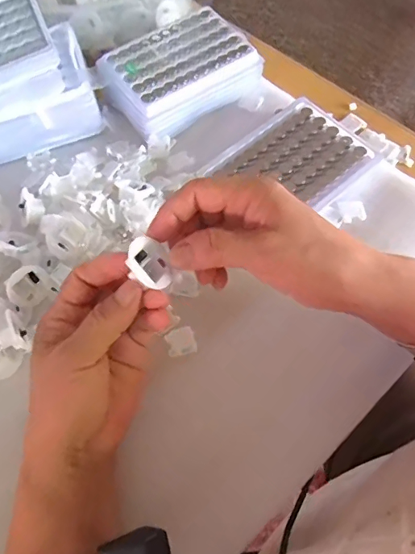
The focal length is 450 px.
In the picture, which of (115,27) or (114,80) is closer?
(114,80)

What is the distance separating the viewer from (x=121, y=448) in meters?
0.293

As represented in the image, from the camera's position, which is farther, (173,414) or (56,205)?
(56,205)

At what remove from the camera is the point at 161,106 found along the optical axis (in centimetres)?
39.8

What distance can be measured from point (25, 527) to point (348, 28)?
177.1 cm

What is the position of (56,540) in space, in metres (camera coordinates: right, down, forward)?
(-0.082, 0.143, 0.245)

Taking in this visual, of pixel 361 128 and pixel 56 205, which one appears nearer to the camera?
pixel 56 205

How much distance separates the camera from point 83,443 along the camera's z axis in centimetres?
26.3

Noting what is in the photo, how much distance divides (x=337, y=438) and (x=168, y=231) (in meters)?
0.189

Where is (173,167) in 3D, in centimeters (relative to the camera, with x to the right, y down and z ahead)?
(-3.0, -9.7, 40.6)

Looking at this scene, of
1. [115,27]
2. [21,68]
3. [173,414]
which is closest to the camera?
[173,414]

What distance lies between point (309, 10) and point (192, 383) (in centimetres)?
171.8

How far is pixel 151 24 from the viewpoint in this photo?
48.3 centimetres

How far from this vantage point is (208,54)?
41.7 centimetres

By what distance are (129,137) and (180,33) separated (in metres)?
0.111

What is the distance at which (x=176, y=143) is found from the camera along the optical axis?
1.365 feet

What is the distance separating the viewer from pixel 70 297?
11.20 inches

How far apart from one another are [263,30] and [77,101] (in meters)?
1.513

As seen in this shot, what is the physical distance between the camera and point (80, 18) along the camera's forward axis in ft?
1.503

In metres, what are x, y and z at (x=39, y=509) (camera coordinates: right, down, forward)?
(-0.093, 0.128, 0.250)

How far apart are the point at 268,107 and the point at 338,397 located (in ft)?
0.901

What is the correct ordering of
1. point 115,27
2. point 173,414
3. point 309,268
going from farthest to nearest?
point 115,27 → point 173,414 → point 309,268

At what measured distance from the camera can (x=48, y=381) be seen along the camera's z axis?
259 mm
